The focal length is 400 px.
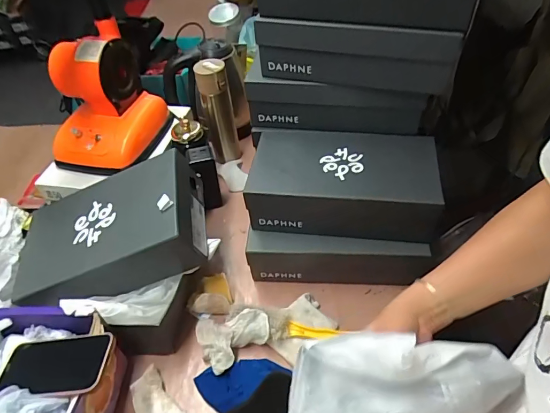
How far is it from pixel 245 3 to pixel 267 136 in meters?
0.669

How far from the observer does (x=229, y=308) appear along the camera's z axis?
679 mm

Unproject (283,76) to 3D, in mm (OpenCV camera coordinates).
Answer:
(15, -216, 675)

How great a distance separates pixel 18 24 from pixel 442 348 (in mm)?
2759

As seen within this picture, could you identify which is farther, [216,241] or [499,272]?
[216,241]

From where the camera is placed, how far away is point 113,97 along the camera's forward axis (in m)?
0.779

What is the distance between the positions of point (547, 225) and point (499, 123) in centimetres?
66.1

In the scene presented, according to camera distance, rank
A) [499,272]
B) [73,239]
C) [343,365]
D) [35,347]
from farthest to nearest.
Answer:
[73,239]
[35,347]
[499,272]
[343,365]

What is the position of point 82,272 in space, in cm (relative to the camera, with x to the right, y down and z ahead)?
(-28.2, 9.7, 59.2)

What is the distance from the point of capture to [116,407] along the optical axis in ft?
1.918

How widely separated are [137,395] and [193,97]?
612mm

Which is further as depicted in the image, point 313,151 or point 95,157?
point 95,157

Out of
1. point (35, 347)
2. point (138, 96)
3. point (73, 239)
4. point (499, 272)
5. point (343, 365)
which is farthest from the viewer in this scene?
point (138, 96)

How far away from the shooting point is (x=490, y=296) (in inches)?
17.30

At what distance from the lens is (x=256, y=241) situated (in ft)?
2.261

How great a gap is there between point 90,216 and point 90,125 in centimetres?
21.9

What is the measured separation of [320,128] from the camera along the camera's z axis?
719 mm

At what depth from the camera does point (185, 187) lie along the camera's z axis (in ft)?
2.168

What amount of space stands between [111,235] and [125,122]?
11.33 inches

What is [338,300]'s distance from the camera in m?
0.697

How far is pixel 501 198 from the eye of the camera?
1.022 metres

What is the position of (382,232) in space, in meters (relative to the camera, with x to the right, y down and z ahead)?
(0.174, 0.042, 0.659)

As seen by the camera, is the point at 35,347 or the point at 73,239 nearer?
the point at 35,347
